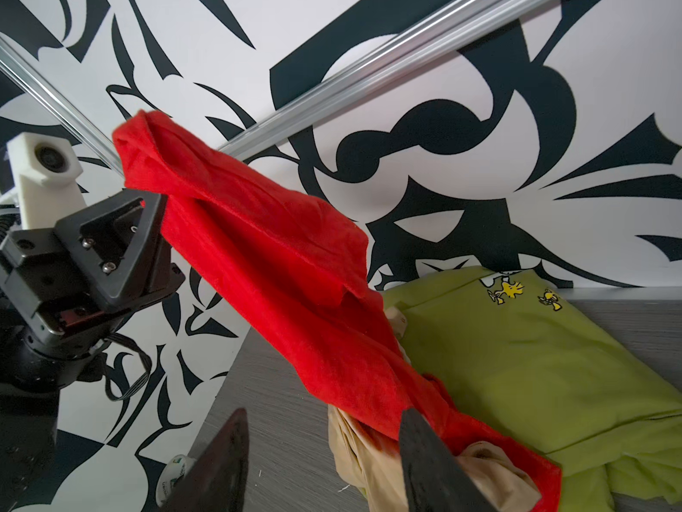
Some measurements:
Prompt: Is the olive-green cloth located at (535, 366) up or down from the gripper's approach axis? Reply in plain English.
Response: For pointing at the olive-green cloth located at (535, 366), the required vertical shift in the gripper's own frame is down.

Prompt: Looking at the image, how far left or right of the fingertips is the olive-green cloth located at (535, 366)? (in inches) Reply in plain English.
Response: In the left-right direction, the olive-green cloth located at (535, 366) is displaced from the claw by 10.9 inches to the right.

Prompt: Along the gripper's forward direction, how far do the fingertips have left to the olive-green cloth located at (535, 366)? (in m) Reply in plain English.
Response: In the pointing direction, the distance still to close between the jaws and the olive-green cloth located at (535, 366) is 0.215 meters.

